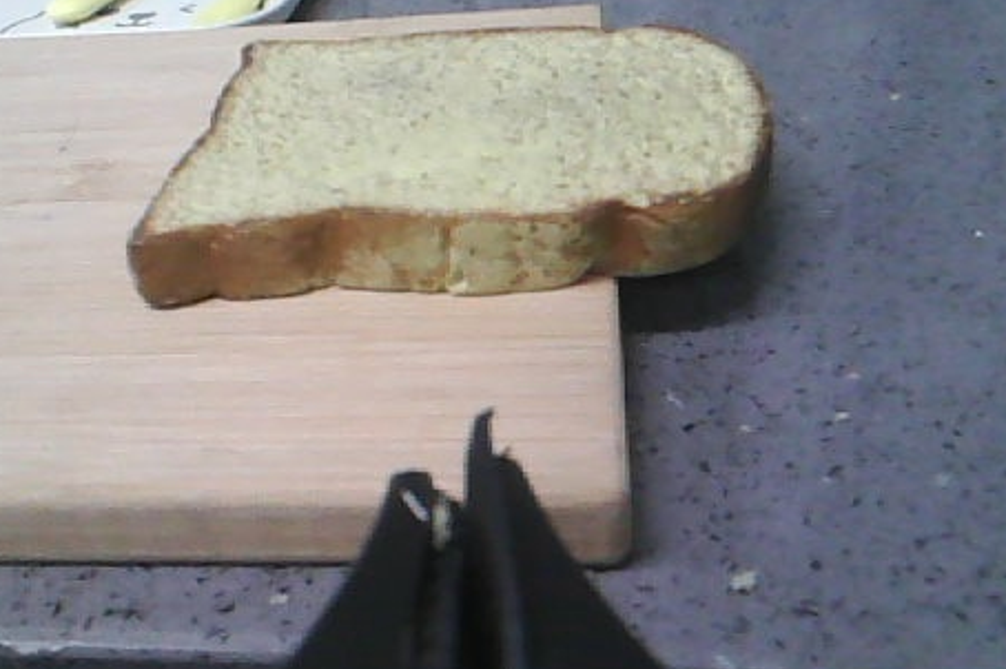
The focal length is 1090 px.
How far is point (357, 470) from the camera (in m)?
0.193
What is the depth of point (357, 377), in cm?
21.6
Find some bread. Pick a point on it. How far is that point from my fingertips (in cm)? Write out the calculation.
Where the fingertips would meet: at (466, 550), depth ~ 11.7 cm
Bread: at (468, 153), depth ~ 25.6 cm
Forward = object depth - fingertip depth = 25.6 - 11.7 = 13.9 cm
Right of the fingertips ~ 0.4 cm
Down from the fingertips ~ -5.5 cm
Distance = sqrt(forward**2 + right**2 + down**2) = sqrt(13.9**2 + 0.4**2 + (-5.5)**2) = 15.0 cm
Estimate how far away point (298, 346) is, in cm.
22.7
